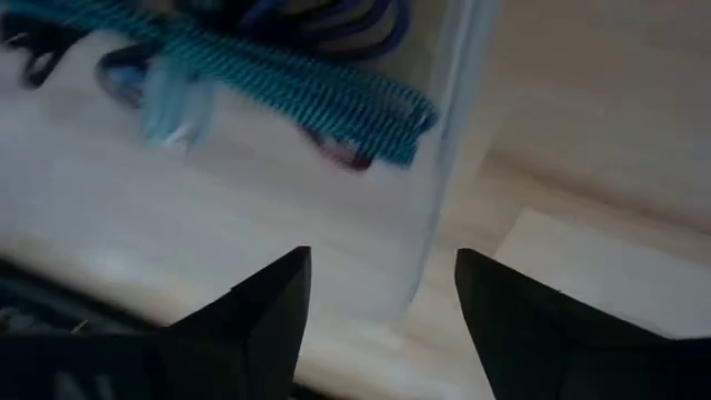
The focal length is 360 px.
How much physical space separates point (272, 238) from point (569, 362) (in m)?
0.175

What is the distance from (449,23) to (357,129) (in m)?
0.045

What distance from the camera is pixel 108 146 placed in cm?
20.7

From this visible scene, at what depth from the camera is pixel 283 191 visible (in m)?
0.186

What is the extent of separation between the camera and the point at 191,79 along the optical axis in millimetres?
147

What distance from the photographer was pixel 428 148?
0.479 feet

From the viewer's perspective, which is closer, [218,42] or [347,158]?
[218,42]

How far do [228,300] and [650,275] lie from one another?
172 mm

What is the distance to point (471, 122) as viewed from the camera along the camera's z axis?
0.135m

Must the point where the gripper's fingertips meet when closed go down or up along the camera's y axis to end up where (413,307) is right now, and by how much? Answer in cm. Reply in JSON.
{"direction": "down", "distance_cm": 4.2}

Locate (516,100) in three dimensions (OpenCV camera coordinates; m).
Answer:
(0.055, -0.036, 0.126)

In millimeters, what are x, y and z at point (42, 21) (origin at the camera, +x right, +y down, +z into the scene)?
(-145, -84, 164)

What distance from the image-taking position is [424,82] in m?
0.130

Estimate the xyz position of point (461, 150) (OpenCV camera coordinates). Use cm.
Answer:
(4.1, -2.1, 14.3)

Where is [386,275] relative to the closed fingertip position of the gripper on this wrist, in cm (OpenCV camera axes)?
(0.5, 2.1, 9.2)

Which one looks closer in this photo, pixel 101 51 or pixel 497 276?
pixel 497 276

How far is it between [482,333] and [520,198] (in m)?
0.077

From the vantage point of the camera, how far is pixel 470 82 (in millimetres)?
126

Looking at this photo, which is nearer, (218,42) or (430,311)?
(218,42)

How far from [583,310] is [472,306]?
0.031 metres

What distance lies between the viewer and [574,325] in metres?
0.062

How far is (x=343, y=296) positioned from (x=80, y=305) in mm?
338

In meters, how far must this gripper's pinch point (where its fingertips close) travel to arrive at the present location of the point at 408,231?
0.069

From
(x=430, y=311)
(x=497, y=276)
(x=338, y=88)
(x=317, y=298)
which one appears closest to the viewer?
(x=497, y=276)

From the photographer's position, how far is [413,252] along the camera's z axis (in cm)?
18.5

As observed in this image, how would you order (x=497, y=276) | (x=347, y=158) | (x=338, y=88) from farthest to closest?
(x=347, y=158), (x=338, y=88), (x=497, y=276)

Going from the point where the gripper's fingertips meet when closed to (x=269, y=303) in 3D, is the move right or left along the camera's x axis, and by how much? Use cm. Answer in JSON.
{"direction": "left", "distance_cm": 2.7}
